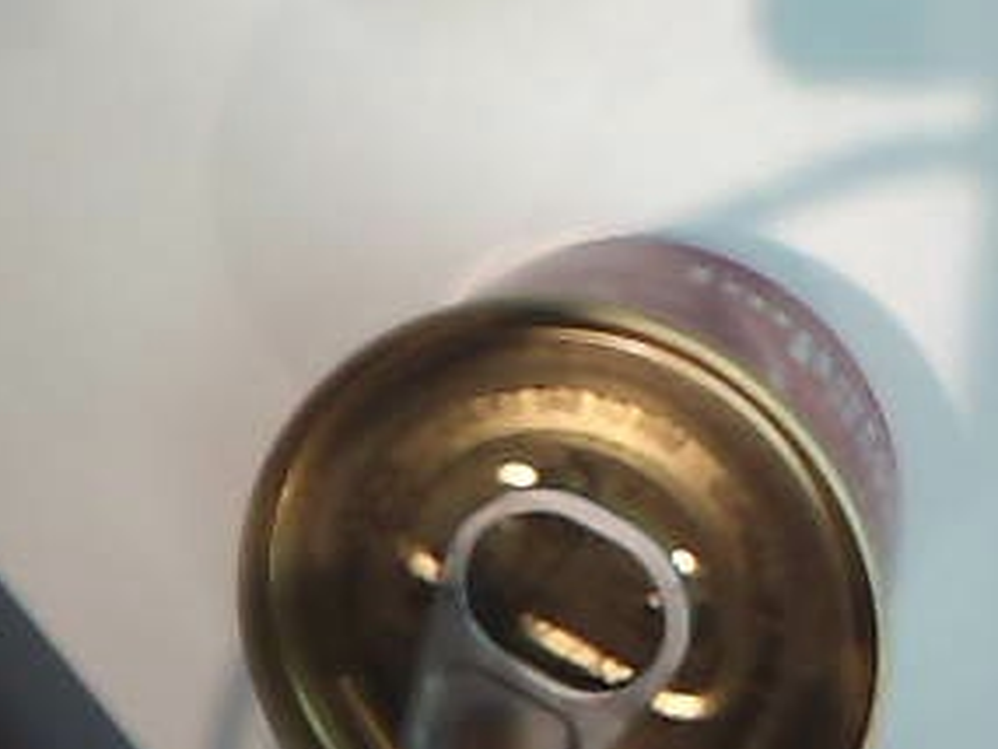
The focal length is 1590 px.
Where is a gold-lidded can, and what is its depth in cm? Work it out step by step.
Pixel: (569, 537)
Edges: (247, 542), (877, 615)
Size in pixels = √((877 − 247)² + (615 − 542)²) = 634 px
Real size ≈ 5.1 cm
Depth = focal length × real size / size in pixels = 1590 × 5.1 / 634 = 12.8 cm
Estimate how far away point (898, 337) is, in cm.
15.6
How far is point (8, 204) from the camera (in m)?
0.18
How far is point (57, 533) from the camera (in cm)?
18.3
